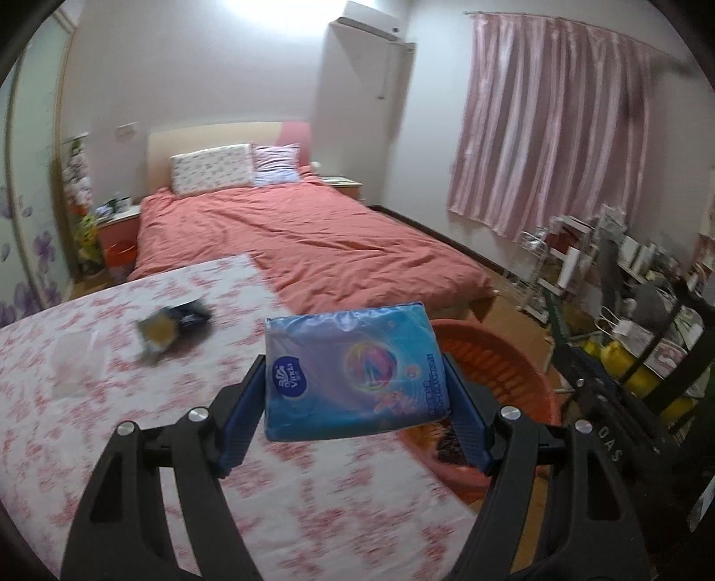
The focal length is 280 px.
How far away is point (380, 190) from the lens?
3.203 meters

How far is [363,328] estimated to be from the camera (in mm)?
108

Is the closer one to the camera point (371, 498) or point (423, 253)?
point (371, 498)

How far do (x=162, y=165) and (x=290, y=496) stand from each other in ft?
7.528

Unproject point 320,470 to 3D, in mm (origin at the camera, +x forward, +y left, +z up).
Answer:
(203, 33, -156)

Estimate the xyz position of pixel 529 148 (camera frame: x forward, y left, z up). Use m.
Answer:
(1.681, -1.392, 1.160)

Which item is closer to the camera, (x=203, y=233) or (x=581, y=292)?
(x=203, y=233)

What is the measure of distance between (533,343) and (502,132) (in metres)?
1.798

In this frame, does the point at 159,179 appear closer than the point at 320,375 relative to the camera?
No

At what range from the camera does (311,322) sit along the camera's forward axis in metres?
0.109

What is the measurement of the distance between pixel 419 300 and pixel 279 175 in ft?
5.650

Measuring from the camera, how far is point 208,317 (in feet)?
1.046

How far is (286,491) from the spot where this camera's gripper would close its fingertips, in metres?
0.154

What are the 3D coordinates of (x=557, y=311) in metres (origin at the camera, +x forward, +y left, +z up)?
(0.168, -0.151, -0.015)

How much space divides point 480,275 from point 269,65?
2349 millimetres

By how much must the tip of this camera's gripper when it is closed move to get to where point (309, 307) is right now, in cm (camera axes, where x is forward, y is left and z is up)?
(64.9, 13.9, -0.9)

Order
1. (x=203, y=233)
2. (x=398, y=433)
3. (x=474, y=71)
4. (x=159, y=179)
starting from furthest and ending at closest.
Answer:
(x=474, y=71) → (x=159, y=179) → (x=203, y=233) → (x=398, y=433)

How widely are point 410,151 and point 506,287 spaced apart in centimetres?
180.9

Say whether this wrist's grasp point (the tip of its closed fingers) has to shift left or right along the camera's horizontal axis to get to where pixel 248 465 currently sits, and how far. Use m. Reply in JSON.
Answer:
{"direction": "left", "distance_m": 0.096}

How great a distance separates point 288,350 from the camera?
0.336 feet

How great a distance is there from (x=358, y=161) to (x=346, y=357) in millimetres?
3064

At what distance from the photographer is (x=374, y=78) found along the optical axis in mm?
2321

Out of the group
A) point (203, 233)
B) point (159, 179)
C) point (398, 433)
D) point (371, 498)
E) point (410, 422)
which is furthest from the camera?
point (159, 179)

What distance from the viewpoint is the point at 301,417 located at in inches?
3.54

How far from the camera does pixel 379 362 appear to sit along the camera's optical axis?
0.330 ft

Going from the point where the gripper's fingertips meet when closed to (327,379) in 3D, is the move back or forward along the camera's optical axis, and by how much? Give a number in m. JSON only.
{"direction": "back", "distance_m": 0.033}

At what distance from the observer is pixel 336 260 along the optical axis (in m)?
1.082
